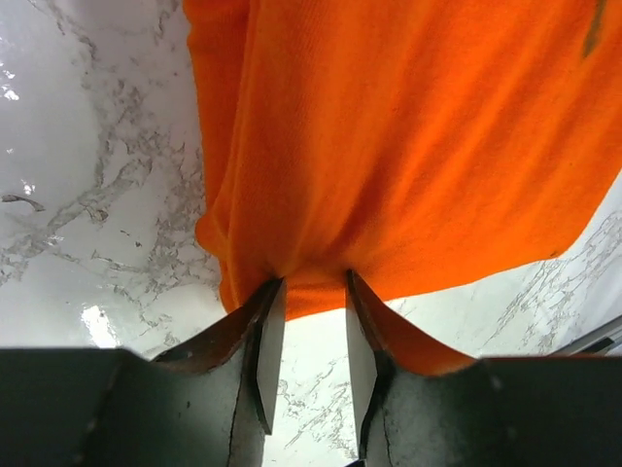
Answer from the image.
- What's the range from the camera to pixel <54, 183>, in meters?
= 0.103
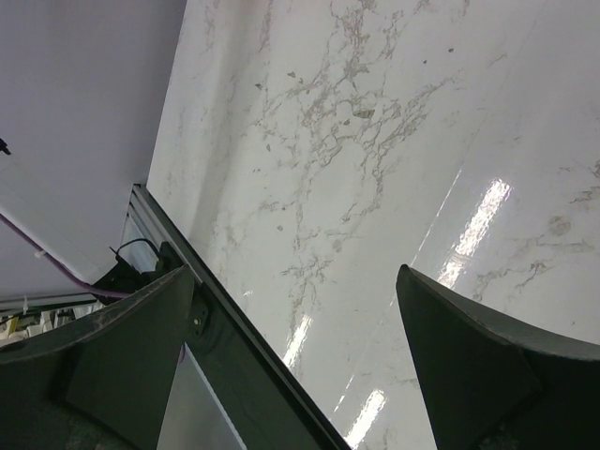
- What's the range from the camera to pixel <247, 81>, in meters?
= 0.501
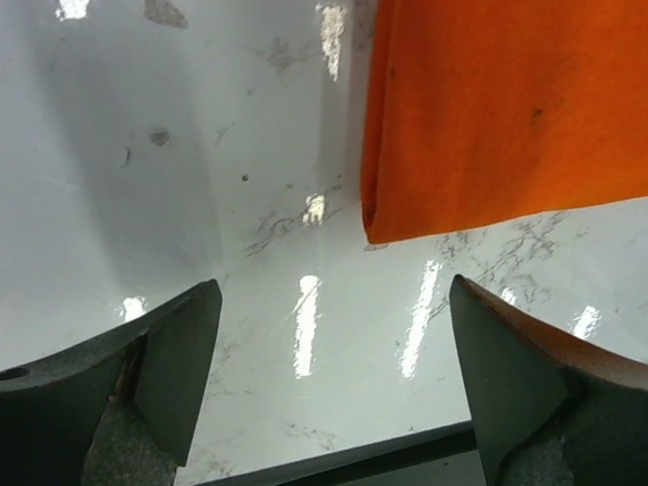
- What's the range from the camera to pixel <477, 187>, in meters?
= 0.144
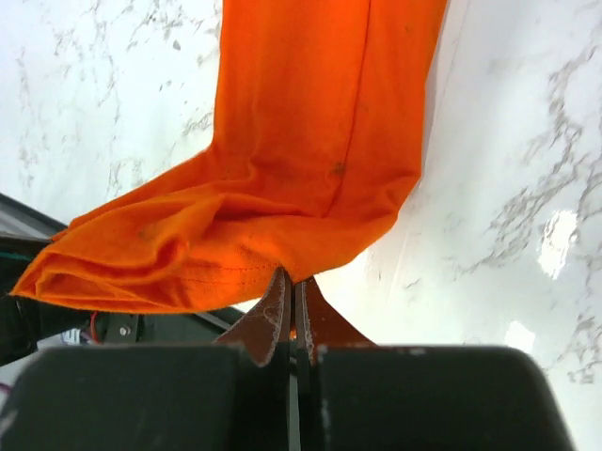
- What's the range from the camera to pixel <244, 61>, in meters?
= 0.285
